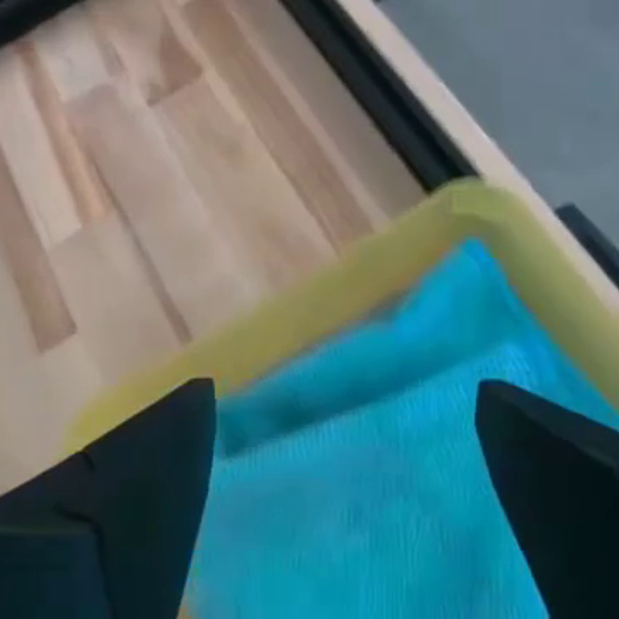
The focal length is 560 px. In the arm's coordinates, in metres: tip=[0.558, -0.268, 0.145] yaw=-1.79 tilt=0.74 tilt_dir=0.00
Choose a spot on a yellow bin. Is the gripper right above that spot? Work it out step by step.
Yellow bin: at (580, 308)
Going straight down, the gripper lands at: (390, 450)
Offset right in the image ≈ 0.066 m
Offset up in the image ≈ 0.045 m
Image right, in the arm's axes = (cos(yaw), sin(yaw)) = (cos(-1.79), sin(-1.79)) = (-0.217, -0.976)
Image up, in the arm's axes = (-sin(yaw), cos(yaw)) = (0.976, -0.217)
Move = offset right × image right + offset up × image up = 0.066 × (-0.217, -0.976) + 0.045 × (0.976, -0.217) = (0.030, -0.074) m
New position = tip + move = (0.558, -0.268) + (0.030, -0.074) = (0.588, -0.342) m
Length of the move = √(0.030² + (-0.074)²) = 0.080 m
Lined up (within 0.02 m)? 0.080 ≥ 0.02, so no
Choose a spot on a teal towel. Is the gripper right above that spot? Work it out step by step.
Teal towel: at (355, 530)
Going straight down, the gripper lands at: (390, 450)
Offset right in the image ≈ -0.013 m
Offset up in the image ≈ -0.025 m
Image right, in the arm's axes = (cos(yaw), sin(yaw)) = (cos(-1.79), sin(-1.79)) = (-0.217, -0.976)
Image up, in the arm's axes = (-sin(yaw), cos(yaw)) = (0.976, -0.217)
Move = offset right × image right + offset up × image up = -0.013 × (-0.217, -0.976) + (-0.025) × (0.976, -0.217) = (-0.022, 0.018) m
New position = tip + move = (0.558, -0.268) + (-0.022, 0.018) = (0.536, -0.250) m
Length of the move = √((-0.022)² + 0.018²) = 0.028 m
Lined up (within 0.02 m)? 0.028 ≥ 0.02, so no
